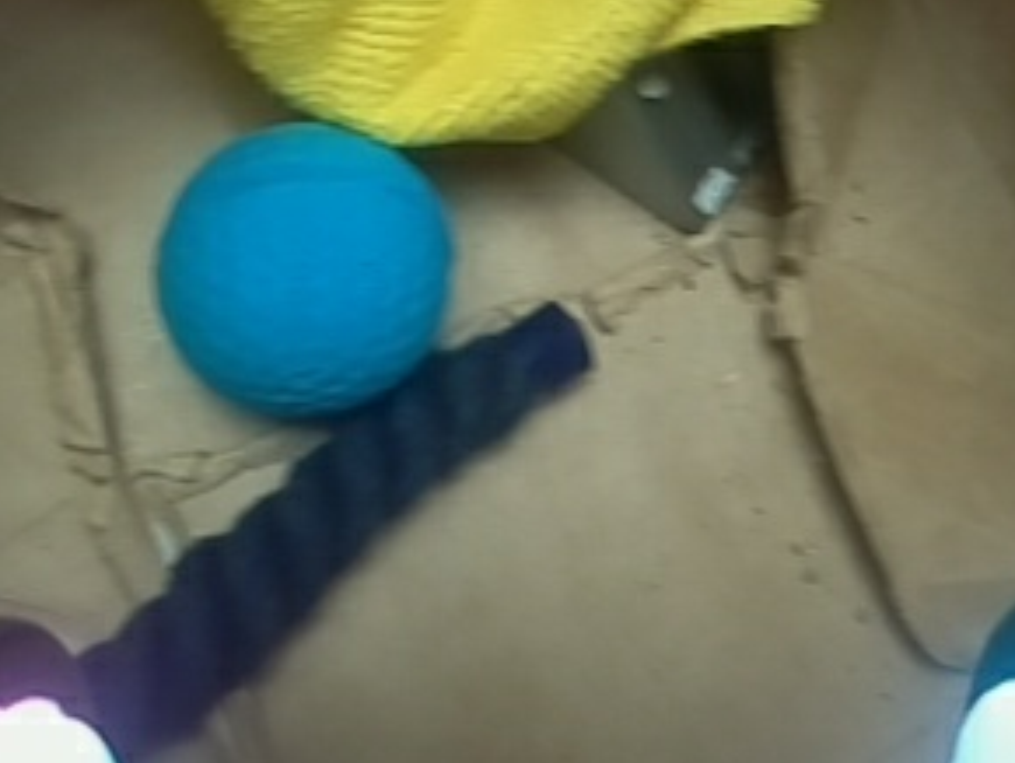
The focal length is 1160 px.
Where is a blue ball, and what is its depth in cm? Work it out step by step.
Location: (309, 243)
Endpoints: (257, 411), (349, 135)
Apparent size = √((349 − 257)² + (411 − 135)²) = 291 px
True size ≈ 4.1 cm
Depth = focal length × true size ÷ apparent size = 1160 × 4.1 ÷ 291 = 16.3 cm
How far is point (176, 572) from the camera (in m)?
0.168
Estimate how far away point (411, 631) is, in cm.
18.4
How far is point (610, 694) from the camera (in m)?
0.185
